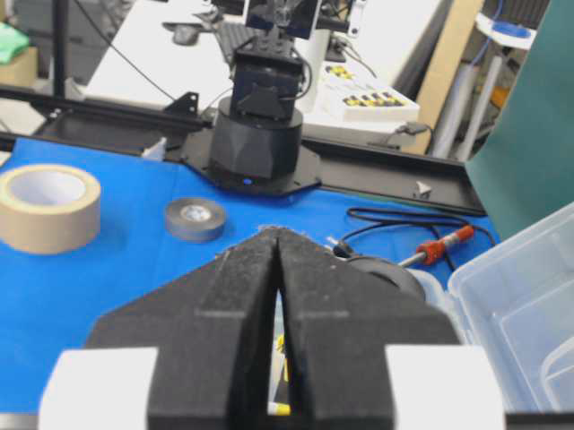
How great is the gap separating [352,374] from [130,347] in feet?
0.099

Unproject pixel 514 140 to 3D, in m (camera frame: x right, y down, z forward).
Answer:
(0.284, -0.103, 0.717)

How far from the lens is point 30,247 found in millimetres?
612

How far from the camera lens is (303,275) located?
4.34 inches

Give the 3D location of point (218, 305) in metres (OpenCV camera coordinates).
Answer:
(-0.010, 0.013, 0.094)

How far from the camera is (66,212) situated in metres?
0.602

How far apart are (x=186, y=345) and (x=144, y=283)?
52.5cm

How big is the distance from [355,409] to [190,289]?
0.037m

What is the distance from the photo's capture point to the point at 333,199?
794 mm

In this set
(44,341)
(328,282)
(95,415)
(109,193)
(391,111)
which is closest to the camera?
(95,415)

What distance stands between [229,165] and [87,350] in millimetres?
716

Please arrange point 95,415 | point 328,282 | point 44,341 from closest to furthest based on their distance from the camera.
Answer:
point 95,415 → point 328,282 → point 44,341

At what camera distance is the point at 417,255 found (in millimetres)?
670

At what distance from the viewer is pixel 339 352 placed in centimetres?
8.0

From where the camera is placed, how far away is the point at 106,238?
0.654m

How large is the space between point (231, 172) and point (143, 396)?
2.368ft

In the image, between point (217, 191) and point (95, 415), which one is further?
point (217, 191)

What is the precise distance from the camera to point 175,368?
78 mm

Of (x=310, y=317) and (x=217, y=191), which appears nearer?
(x=310, y=317)

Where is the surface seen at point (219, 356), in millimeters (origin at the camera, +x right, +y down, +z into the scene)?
(-9, 18, 79)

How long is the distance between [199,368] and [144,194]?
69.2 cm

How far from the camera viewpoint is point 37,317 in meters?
0.532
